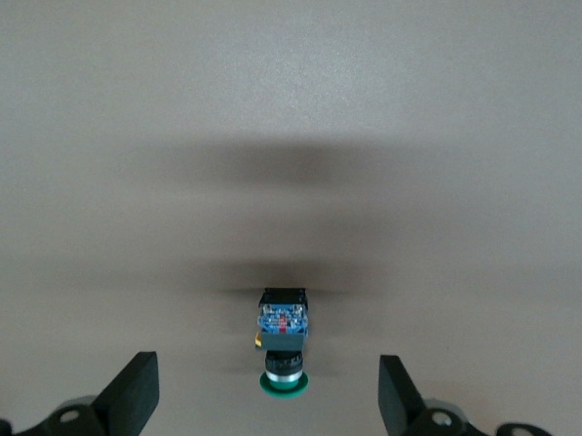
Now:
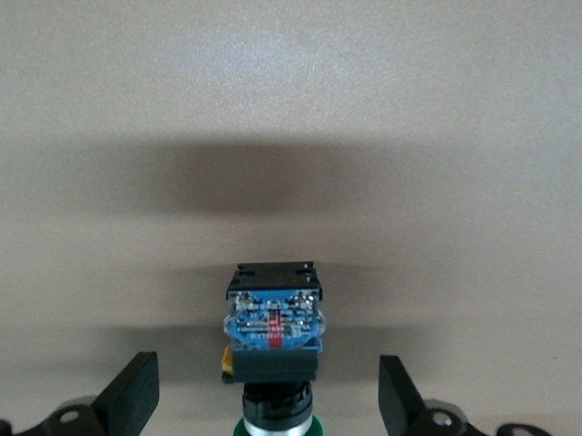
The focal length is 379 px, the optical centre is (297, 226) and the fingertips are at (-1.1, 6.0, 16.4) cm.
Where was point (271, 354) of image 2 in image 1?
[280, 336]
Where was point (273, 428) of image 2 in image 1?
[281, 374]
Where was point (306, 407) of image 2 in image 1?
[299, 364]
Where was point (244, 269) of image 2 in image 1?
[268, 291]
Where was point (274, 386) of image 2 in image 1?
[282, 352]
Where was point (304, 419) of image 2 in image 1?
[298, 370]
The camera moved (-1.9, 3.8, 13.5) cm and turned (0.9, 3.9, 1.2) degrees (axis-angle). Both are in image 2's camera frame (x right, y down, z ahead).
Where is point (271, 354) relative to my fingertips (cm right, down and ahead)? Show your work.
Match in image 1: (280, 336)
Lens distortion: small, but the shift is too small to rely on once the turn is undone
Estimated depth ≈ 13.7 cm
Right of the camera = (x - centre x) * depth / focal length = (271 - 297) * 13.7 / 379 = -0.9 cm
Down from the camera = (y - centre y) * depth / focal length = (354 - 226) * 13.7 / 379 = 4.6 cm
From the fingertips = (right, down, depth) - fingertips = (-0.9, 4.6, 13.7) - (-1.1, 6.0, 16.4) = (0.2, -1.4, -2.7) cm
If I closed now, would that point be between the fingertips? maybe
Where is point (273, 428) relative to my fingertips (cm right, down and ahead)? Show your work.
Match in image 1: (281, 374)
Lens distortion: small
Without the rotation = (281, 374) rotated by (-0.9, -3.9, -1.2) degrees = (258, 382)
Parallax in y = 382 - 428 = -46 px
Pixels from centre = 382 - 226 = 156 px
Depth = (focal length * move down - pixels from centre * move ahead) / parallax = (379 * 3.8 - 156 * 13.5) / (-46) = (1440.2 - 2106) / (-46) = -665.8 / (-46) = 14.5 cm
Right of the camera = (x - centre x) * depth / focal length = (273 - 297) * 14.5 / 379 = -0.9 cm
Down from the camera = (y - centre y) * depth / focal length = (428 - 226) * 14.5 / 379 = 7.7 cm
From the fingertips = (right, down, depth) - fingertips = (-0.9, 7.7, 14.5) - (-1.1, 6.0, 16.4) = (0.2, 1.7, -1.9) cm
If I closed now, would that point be between the fingertips? maybe
